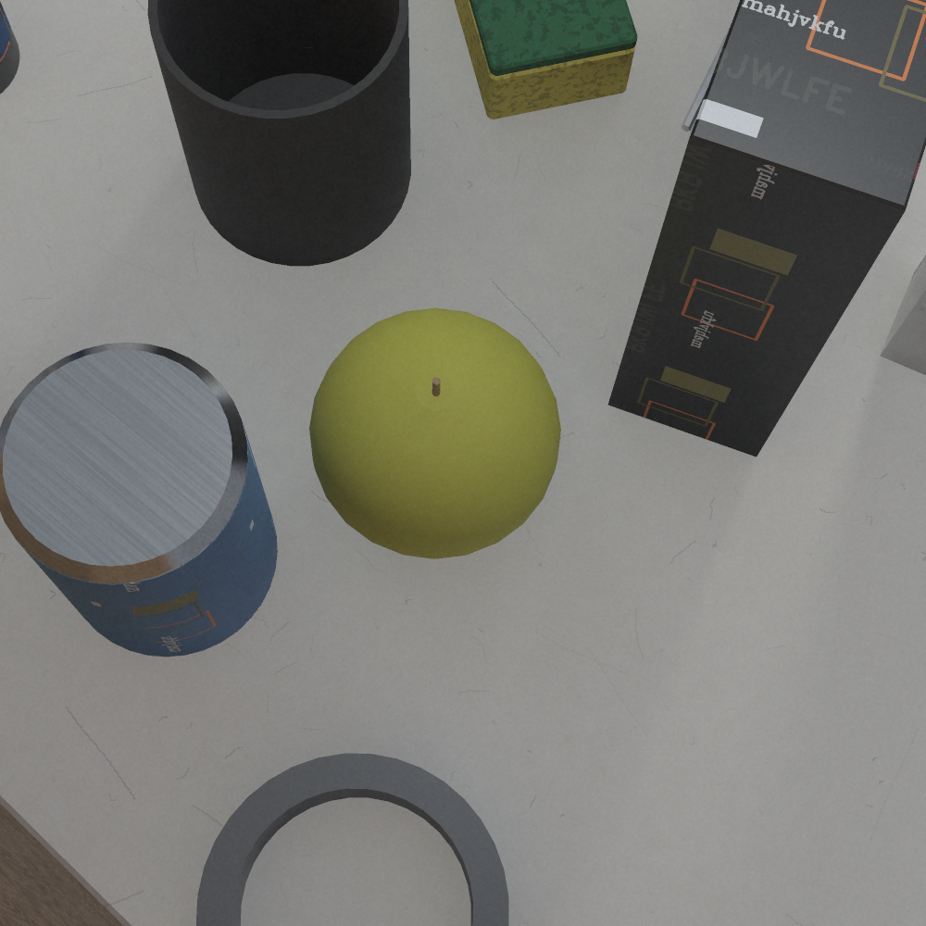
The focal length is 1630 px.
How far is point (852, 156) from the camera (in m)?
0.41
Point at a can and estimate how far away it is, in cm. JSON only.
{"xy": [139, 496], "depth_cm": 46.6}
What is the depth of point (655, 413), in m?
0.59
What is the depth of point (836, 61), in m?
0.42
